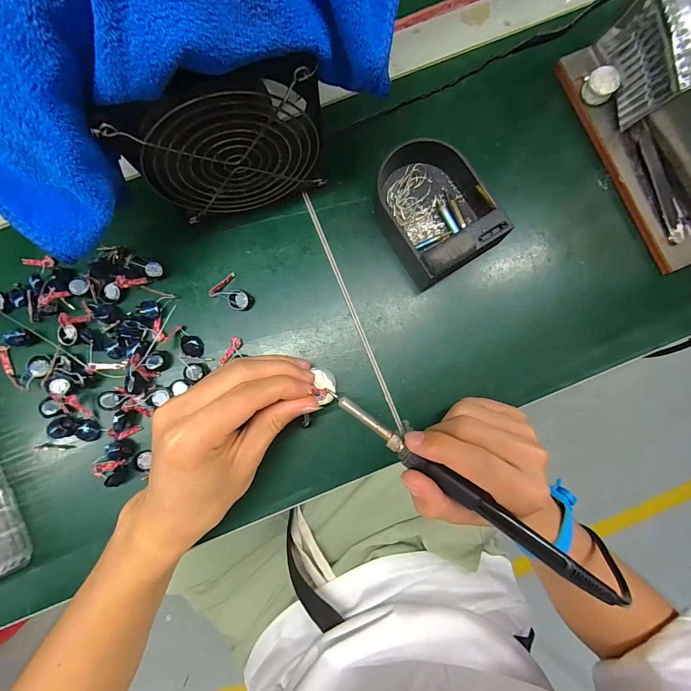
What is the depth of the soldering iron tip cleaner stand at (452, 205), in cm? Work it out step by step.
Edges: (394, 149), (469, 262)
Actual span ≈ 10.6 cm
Span in the image = √((469 - 394)² + (262 - 149)²) = 136 px
Focal length ≈ 350 px
Distance = focal length · actual span / span in the image = 350 · 10.6 / 136 = 27.3 cm
